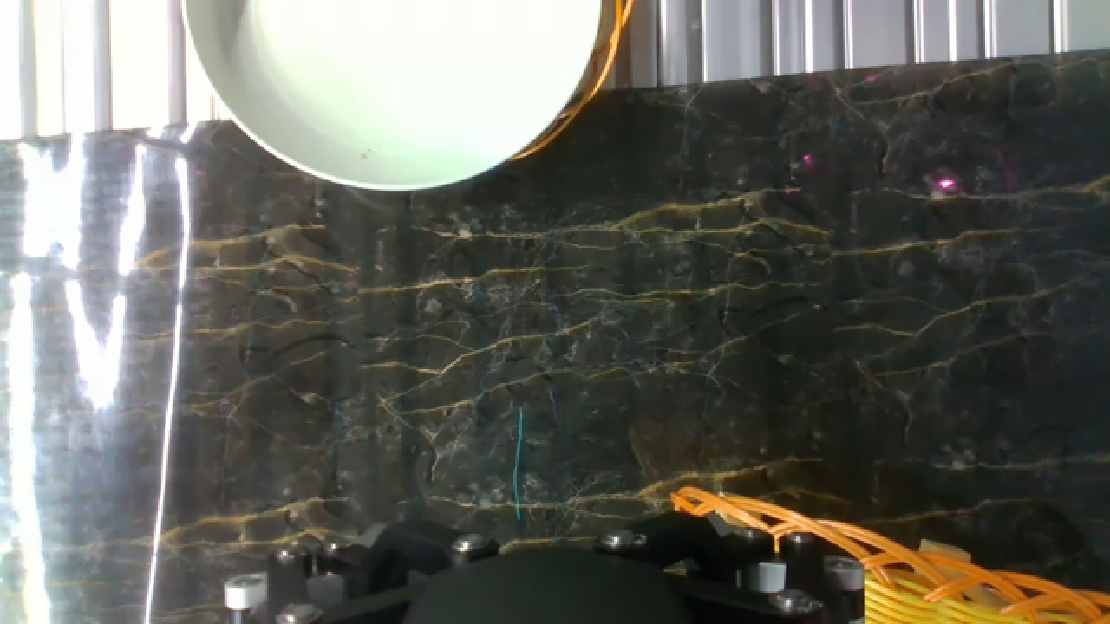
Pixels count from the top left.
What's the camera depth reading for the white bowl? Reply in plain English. Looks like 40.8 cm.
